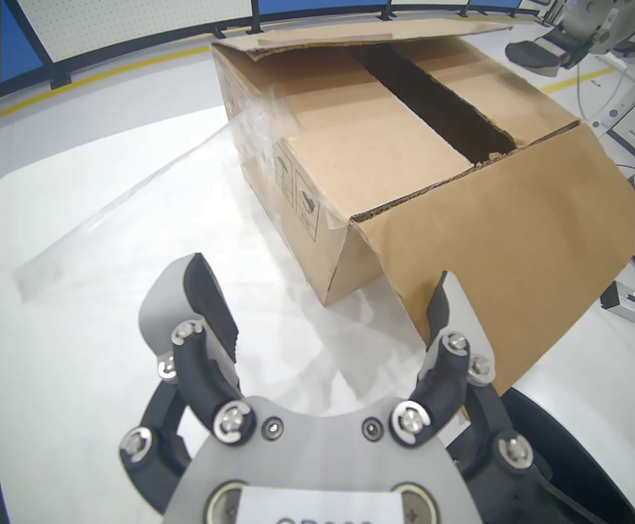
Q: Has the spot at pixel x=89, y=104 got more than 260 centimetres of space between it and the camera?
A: nope
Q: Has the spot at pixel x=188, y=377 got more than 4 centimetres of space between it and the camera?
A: yep
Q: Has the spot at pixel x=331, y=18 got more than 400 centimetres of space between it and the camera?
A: nope
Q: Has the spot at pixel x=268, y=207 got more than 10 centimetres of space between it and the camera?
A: yep
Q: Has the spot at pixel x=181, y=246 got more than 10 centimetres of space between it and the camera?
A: yep
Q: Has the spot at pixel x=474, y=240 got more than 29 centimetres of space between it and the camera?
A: nope
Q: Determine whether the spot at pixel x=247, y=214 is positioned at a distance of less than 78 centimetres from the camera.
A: yep
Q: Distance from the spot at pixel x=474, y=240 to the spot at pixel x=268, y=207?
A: 22.3 centimetres
